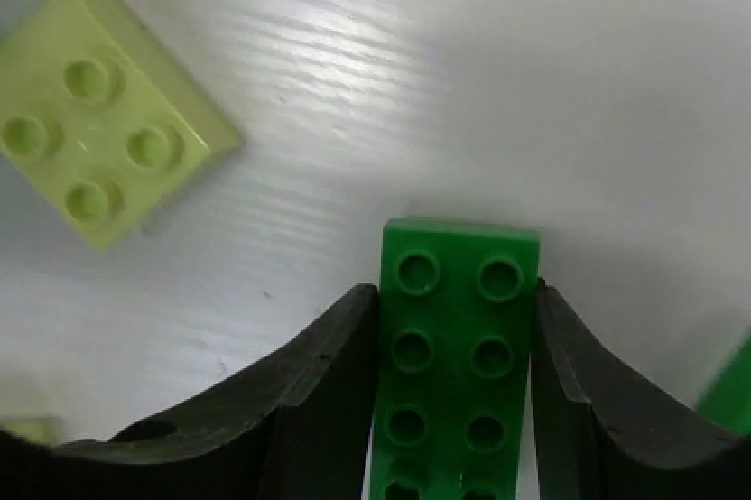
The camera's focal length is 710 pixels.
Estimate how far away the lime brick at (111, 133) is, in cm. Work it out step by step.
Actual span ≈ 4.2 cm
Endpoints: (18, 28), (167, 195)
Apparent span = sqrt((167 - 18)^2 + (195 - 28)^2) = 224 px
Depth = focal length * actual span / apparent span = 710 * 4.2 / 224 = 13.3 cm
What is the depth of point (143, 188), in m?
0.133
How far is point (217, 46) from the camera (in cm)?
14.7
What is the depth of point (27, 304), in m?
0.156
